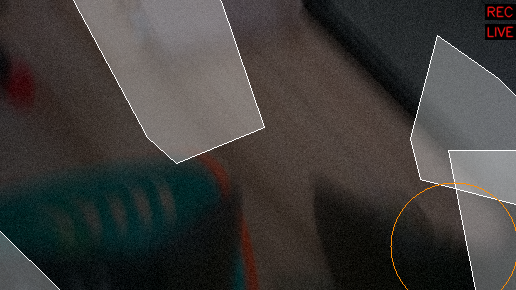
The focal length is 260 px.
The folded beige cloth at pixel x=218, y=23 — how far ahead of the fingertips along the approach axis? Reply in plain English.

The along-axis distance from the fingertips to the folded beige cloth at pixel x=218, y=23 works out to 33.1 cm.

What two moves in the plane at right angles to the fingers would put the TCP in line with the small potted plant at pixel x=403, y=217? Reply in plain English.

You point straight at the small potted plant at pixel x=403, y=217 after moving 14.5 cm to the right and 11.1 cm down.

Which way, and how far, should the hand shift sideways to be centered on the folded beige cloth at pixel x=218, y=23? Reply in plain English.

The lateral offset of the folded beige cloth at pixel x=218, y=23 from the gripper fingertips is 6.8 cm to the left.

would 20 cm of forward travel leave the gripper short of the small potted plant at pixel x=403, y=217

Nope

